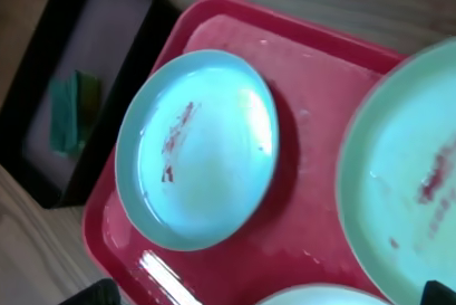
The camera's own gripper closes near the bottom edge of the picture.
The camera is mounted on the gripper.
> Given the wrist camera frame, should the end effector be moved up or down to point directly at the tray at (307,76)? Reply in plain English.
To be aimed dead at the tray at (307,76), I should move in my camera view up.
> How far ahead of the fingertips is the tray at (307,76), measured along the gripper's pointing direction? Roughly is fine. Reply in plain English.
To be level with the tray at (307,76), the gripper must still advance 240 mm.
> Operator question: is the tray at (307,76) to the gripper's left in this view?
No
